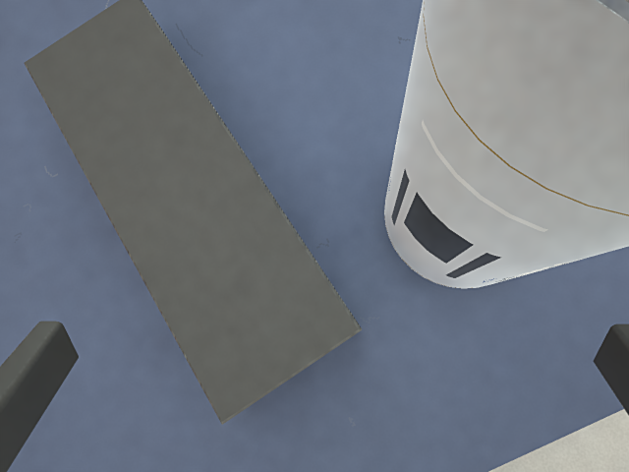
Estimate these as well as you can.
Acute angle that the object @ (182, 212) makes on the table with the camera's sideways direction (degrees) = 57
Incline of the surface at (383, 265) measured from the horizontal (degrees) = 0
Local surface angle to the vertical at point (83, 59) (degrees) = 90
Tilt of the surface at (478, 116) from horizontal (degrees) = 90
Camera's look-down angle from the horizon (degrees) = 77
